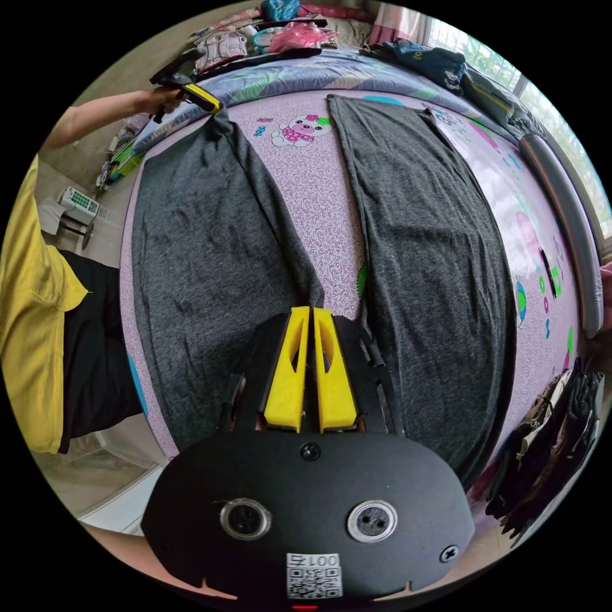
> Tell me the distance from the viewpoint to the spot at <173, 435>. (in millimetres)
197
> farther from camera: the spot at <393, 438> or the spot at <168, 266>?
spot at <168, 266>
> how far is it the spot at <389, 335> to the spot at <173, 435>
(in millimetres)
357
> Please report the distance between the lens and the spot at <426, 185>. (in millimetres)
217
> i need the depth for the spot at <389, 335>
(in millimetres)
194
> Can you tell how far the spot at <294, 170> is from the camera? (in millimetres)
234
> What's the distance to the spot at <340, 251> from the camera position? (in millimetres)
217
